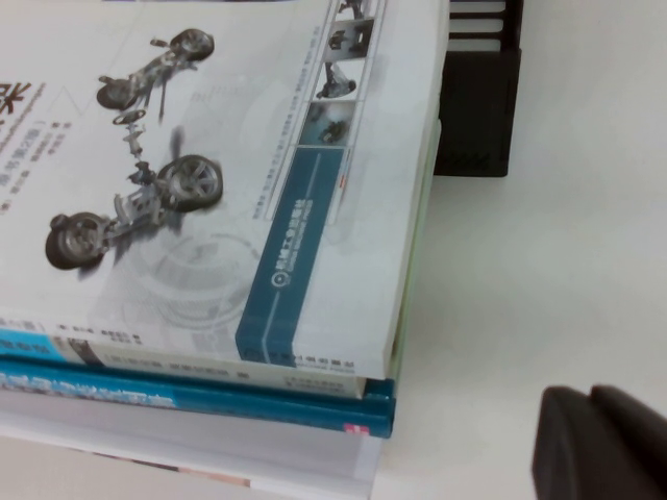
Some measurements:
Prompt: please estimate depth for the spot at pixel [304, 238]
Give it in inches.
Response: About 9.4 in from the camera.

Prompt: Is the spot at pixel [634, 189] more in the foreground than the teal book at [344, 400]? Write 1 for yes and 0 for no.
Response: 0

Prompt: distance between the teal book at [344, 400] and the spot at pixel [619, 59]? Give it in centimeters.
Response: ~33.6 cm

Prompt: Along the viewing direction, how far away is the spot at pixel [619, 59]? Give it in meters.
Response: Roughly 0.436 m.

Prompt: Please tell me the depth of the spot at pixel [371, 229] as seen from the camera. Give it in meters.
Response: I'd estimate 0.235 m.

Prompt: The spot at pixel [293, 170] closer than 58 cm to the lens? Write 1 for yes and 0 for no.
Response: 1

